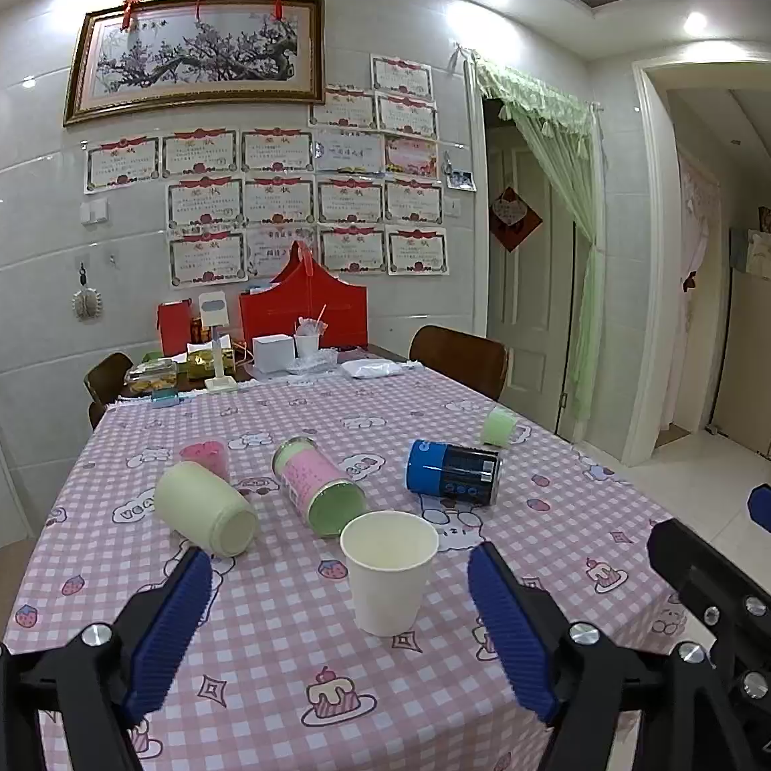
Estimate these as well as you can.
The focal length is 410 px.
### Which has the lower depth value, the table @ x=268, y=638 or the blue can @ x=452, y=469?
the table

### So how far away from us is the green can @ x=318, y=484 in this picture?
16.6 inches

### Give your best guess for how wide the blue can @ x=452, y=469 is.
2.6 inches

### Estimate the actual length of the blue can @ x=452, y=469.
4.3 inches

